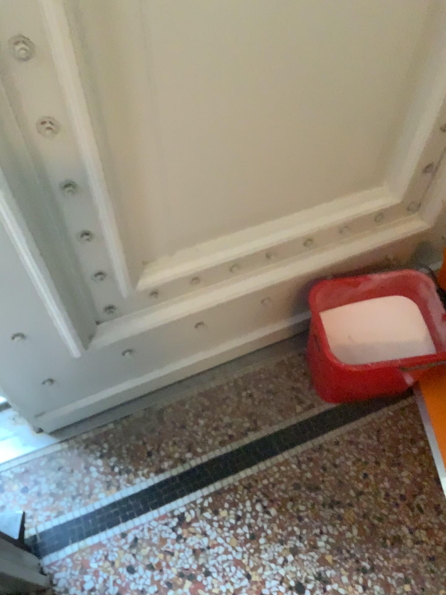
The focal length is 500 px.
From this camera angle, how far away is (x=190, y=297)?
1049 millimetres

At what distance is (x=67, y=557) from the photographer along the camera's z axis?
42.4 inches

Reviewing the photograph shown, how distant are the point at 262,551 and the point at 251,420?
291mm

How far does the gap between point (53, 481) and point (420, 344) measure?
91cm

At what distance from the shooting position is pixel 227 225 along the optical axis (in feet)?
3.13

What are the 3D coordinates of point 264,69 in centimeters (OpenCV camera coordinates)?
(6, -31, 70)

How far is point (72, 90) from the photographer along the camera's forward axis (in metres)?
0.59

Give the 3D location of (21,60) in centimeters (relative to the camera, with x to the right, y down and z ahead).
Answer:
(-23, -26, 56)

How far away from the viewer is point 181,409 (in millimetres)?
1265

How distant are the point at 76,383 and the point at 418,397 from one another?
0.83 m

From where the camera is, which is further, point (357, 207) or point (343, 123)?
point (357, 207)

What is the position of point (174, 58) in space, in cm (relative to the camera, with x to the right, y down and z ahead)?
(-6, -30, 64)

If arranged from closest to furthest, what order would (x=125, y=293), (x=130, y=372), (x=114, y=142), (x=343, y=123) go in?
(x=114, y=142) → (x=343, y=123) → (x=125, y=293) → (x=130, y=372)

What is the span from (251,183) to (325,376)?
0.52 metres

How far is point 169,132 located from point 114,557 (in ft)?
2.93

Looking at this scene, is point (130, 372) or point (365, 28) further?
point (130, 372)

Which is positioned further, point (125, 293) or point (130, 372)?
point (130, 372)

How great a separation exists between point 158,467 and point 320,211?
70cm

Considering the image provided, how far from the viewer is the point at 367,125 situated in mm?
885

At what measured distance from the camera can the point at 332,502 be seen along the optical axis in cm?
114

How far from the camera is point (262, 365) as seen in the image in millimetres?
1331

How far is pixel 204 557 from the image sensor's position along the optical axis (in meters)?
1.07

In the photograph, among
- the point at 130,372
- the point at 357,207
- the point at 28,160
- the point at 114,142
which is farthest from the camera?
the point at 130,372
